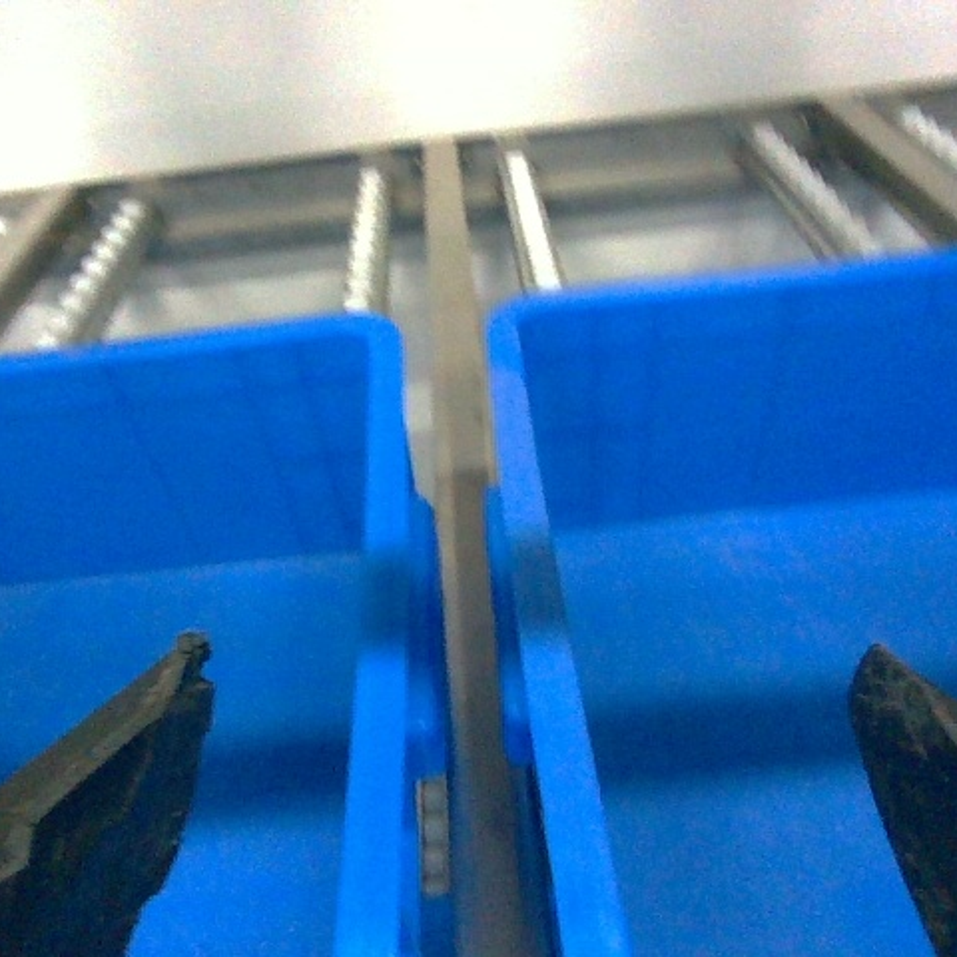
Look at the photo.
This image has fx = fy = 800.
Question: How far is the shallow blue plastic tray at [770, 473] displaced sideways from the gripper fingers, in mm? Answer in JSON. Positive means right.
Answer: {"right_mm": 163}

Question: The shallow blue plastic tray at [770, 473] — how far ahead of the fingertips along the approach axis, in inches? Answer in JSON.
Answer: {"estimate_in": 12.9}

